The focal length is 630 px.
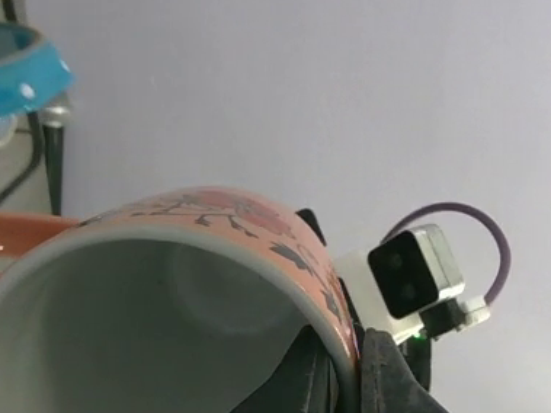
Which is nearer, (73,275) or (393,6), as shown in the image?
(73,275)

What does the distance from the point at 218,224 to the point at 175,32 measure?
28.54 inches

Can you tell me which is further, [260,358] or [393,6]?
[393,6]

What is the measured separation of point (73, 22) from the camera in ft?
2.690

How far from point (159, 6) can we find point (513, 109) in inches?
18.24

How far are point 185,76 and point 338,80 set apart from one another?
7.63 inches

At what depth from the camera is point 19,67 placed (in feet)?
1.220

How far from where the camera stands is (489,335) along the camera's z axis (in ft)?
2.984

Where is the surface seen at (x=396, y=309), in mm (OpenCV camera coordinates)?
(68, 57, 343)

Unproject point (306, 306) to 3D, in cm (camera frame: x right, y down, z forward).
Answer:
(0.6, 1.9, 12.2)

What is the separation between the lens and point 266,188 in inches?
34.13

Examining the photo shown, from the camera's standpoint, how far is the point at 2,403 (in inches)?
5.58

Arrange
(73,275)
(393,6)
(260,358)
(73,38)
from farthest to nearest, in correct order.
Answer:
1. (73,38)
2. (393,6)
3. (260,358)
4. (73,275)

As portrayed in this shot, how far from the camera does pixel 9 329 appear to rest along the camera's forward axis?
140mm

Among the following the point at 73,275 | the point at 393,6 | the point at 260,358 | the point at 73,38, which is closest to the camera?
the point at 73,275

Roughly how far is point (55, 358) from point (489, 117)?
0.740 m

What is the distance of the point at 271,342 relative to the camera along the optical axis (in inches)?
7.76

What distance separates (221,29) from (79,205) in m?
0.314

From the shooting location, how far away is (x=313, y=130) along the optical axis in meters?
0.833

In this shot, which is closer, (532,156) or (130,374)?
(130,374)

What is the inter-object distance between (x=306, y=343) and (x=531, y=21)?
29.78 inches

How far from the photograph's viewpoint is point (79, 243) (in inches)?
4.92

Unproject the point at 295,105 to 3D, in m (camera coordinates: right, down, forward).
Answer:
(0.029, -0.130, 0.825)
